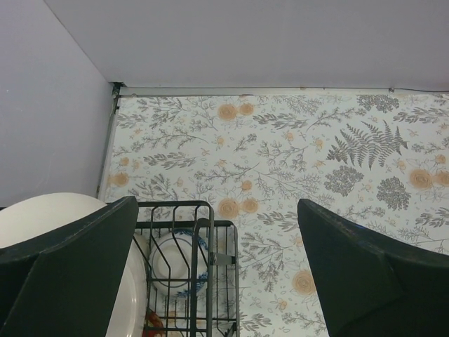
How far sideways must you move the gripper to be aligned with the white bowl at <169, 263>? Answer: 7.6 cm to the left
Is the plate at <42, 218> inside 29 cm of the manipulator's finger tips? Answer: Yes
How far ahead along the tool axis is the white bowl at <169, 263> from the TCP? Answer: About 8.0 cm
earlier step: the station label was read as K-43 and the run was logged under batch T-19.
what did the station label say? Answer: the station label said K-43.
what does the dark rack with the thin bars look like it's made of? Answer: coated metal wire
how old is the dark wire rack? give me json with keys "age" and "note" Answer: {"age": null, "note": "can't tell the rack's age from a photo"}
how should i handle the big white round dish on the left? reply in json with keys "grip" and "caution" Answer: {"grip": "hold it gently but firmly by the rim", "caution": "it may be breakable, so move slowly and don't knock it against the rack"}
